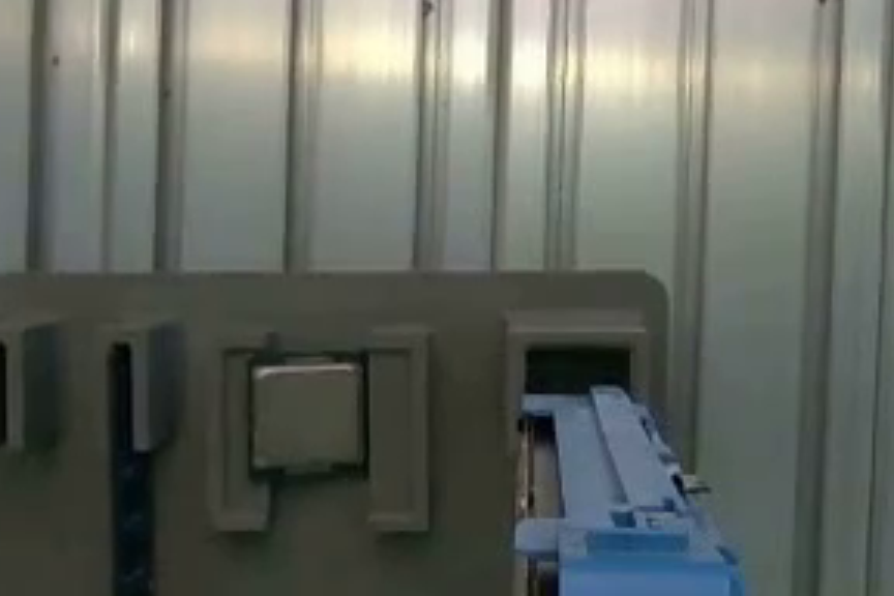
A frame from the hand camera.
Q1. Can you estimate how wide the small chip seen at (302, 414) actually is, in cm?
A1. ~3.1 cm

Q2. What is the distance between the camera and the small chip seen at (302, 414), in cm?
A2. ~36.0 cm

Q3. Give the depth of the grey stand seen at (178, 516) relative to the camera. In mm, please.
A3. ~370 mm

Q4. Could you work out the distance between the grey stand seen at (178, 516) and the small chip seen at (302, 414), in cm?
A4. ~5.2 cm

